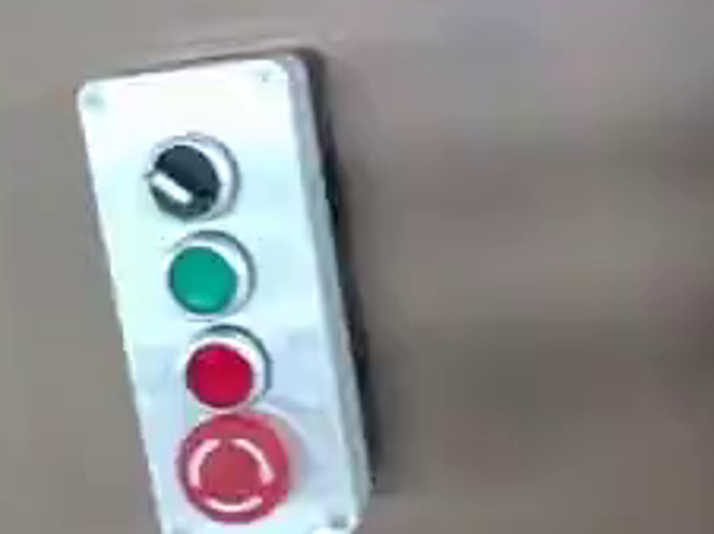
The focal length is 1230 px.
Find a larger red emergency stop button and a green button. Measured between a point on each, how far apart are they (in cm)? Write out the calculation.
Larger red emergency stop button: pixel (232, 462), depth ~ 41.3 cm
Green button: pixel (206, 273), depth ~ 40.4 cm
Gap in the image plane ~ 6.5 cm
Depth gap = 41.3 - 40.4 = 0.9 cm
Distance = sqrt(gap in the image plane**2 + depth gap**2) = sqrt(6.5**2 + 0.9**2) = 6.6 cm
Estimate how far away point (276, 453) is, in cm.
41.5
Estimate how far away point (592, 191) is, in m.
0.470
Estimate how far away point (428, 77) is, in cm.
46.4
